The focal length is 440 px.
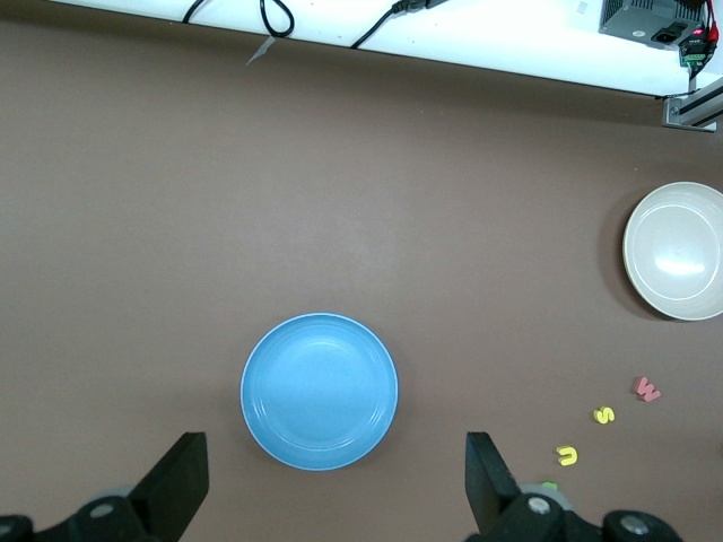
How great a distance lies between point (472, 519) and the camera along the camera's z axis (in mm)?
585

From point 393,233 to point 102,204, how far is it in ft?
1.261

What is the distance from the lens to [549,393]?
0.606m

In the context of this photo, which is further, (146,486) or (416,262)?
(416,262)

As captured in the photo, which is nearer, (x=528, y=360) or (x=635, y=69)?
(x=528, y=360)

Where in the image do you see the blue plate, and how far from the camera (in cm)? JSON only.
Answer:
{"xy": [320, 391], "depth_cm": 56.9}

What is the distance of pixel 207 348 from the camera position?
0.567m

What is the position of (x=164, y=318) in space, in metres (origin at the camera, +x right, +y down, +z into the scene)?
(-0.260, 0.056, 0.564)

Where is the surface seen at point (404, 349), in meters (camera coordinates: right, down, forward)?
(0.054, 0.099, 0.591)

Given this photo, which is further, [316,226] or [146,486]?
[316,226]

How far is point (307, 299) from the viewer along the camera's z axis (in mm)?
583

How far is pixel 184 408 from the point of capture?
0.560 metres

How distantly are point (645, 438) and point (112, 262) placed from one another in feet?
2.519

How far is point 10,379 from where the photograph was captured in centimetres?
54.2

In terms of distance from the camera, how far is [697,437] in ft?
2.043

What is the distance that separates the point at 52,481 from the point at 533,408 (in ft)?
2.062

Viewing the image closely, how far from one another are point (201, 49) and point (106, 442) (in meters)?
0.532

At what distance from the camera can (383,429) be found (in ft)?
1.831
